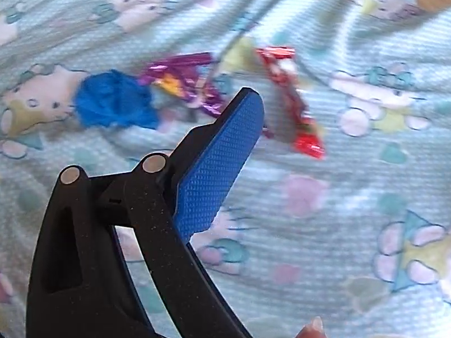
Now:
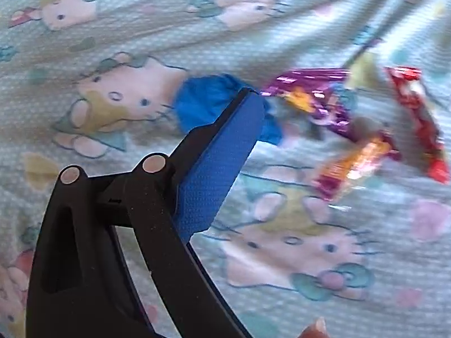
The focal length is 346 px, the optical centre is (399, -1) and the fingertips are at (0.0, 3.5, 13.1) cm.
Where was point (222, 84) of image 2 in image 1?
[110, 79]
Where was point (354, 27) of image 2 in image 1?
[235, 14]
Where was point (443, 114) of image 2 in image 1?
[320, 90]
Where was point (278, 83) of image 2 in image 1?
[150, 72]
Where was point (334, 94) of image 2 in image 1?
[200, 77]
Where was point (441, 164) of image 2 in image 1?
[312, 138]
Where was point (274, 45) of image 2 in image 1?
[161, 40]
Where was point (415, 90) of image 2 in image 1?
[285, 68]
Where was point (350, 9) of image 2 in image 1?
out of view
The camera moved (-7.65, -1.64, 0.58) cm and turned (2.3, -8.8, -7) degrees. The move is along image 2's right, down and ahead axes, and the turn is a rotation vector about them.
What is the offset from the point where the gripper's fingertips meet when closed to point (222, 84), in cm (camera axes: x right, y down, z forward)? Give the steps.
Same point in image 1: (110, 79)
Lens distortion: too large to triangulate
Estimated depth ≈ 22.5 cm
Right of the camera ≈ -13.0 cm
Down from the camera ≈ 6.3 cm
Offset = (right, down, depth) - fingertips = (-13.0, 6.3, 22.5) - (0.0, 3.5, 13.1) = (-13.0, 2.8, 9.4) cm
If I closed now, would that point be between the fingertips? no
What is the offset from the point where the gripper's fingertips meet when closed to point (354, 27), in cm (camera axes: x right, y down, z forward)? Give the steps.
Same point in image 1: (235, 14)
Lens distortion: too large to triangulate
Estimated depth ≈ 35.4 cm
Right of the camera = (x - centre x) × depth / focal length = (354 - 399) × 35.4 / 346 = -4.6 cm
Down from the camera = (y - centre y) × depth / focal length = (27 - (-1)) × 35.4 / 346 = 2.9 cm
Offset = (right, down, depth) - fingertips = (-4.6, 2.9, 35.4) - (0.0, 3.5, 13.1) = (-4.6, -0.6, 22.3) cm
If I closed now, would that point be between the fingertips? no
